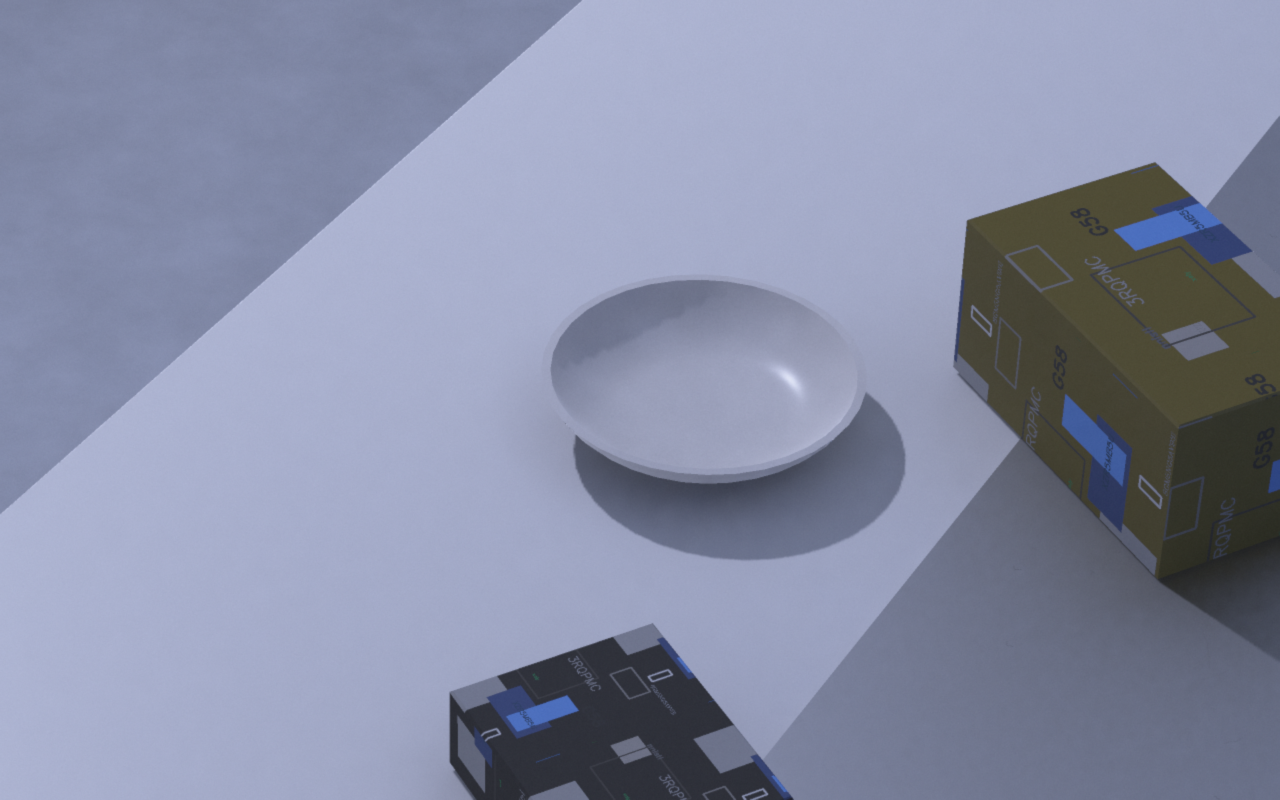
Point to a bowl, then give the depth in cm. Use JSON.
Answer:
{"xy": [703, 377], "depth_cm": 133.4}

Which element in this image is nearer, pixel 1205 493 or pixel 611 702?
pixel 611 702

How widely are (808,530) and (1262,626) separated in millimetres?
144

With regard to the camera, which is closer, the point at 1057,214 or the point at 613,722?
the point at 613,722

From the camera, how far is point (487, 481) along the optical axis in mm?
1296

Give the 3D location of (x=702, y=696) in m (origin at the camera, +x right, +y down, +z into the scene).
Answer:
(0.018, 0.086, 1.174)

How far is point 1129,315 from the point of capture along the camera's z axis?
127.0 centimetres

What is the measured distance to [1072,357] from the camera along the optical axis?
4.174 ft

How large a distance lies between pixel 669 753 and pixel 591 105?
0.37 meters

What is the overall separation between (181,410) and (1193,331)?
1.071ft

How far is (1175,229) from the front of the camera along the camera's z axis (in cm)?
130.6

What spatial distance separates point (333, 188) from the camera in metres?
2.64

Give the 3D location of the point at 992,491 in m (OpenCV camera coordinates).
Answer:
(0.112, 0.029, 1.297)

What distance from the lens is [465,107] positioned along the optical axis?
1461mm

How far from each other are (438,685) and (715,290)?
196mm

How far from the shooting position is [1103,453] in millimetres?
1272

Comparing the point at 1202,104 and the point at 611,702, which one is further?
the point at 1202,104

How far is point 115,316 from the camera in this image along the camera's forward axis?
2528 millimetres
